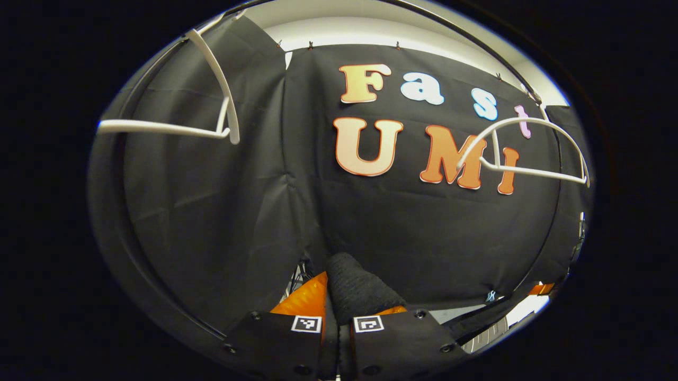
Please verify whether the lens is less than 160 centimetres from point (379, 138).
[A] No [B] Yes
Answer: [B]
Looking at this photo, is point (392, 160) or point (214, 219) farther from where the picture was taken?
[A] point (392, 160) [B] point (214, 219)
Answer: [A]
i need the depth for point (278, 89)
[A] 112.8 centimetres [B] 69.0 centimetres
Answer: [B]
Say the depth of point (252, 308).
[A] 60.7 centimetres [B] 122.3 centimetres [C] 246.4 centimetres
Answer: [A]
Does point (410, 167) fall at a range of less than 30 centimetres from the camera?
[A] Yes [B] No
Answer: [B]
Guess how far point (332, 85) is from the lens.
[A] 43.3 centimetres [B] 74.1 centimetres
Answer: [B]
